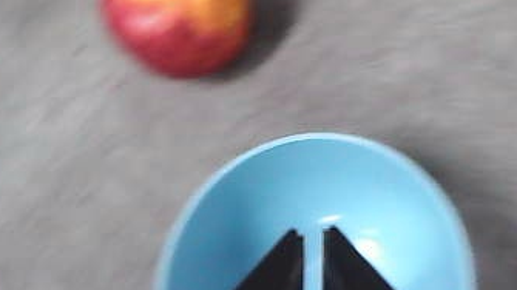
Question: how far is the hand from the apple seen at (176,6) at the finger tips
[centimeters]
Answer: about 23.4 centimeters

